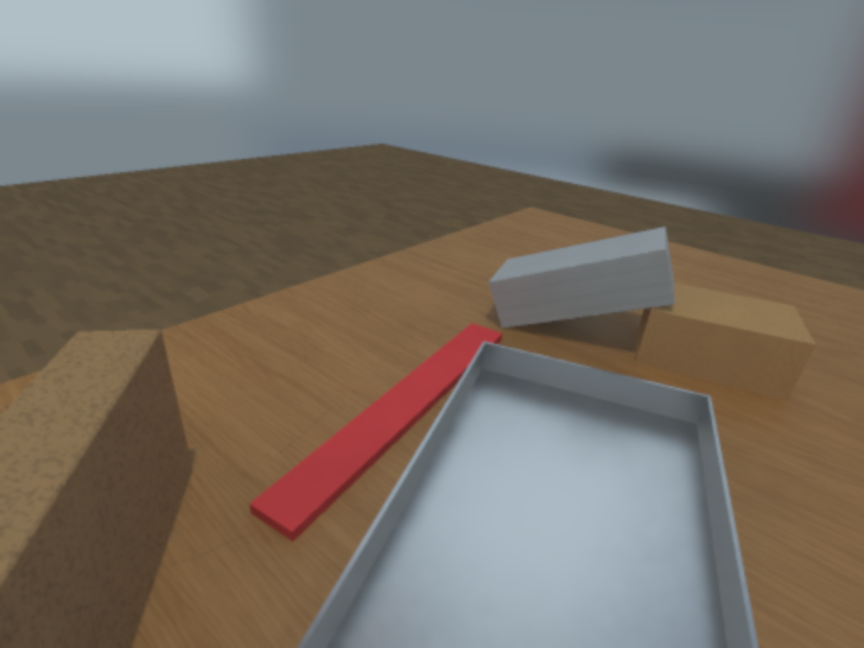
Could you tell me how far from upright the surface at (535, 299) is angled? 0 degrees.
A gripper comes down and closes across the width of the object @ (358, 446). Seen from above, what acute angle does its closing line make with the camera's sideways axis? 30 degrees.
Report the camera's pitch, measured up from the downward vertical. 62 degrees.
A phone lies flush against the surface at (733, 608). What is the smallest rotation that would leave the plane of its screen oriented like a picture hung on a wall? 0 degrees.
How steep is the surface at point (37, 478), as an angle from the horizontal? 0 degrees.
